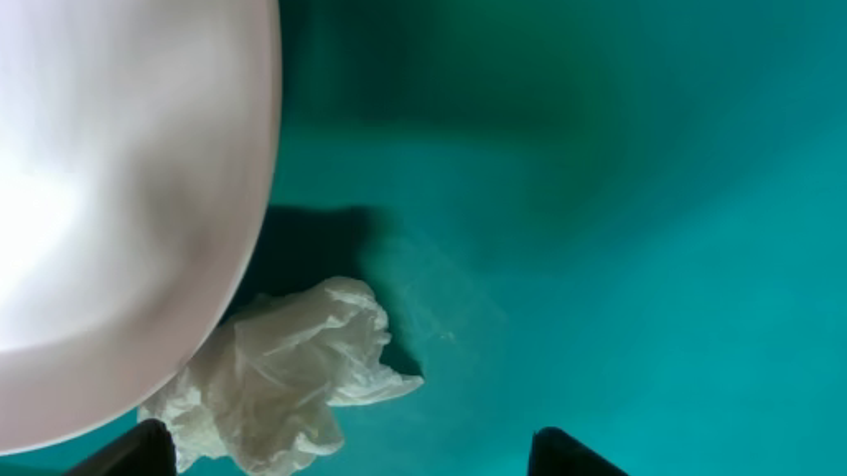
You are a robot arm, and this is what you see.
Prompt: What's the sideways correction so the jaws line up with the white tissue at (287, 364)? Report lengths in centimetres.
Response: 1.1cm left, more or less.

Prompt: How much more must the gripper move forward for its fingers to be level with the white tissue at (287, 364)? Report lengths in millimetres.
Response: Still 11mm.

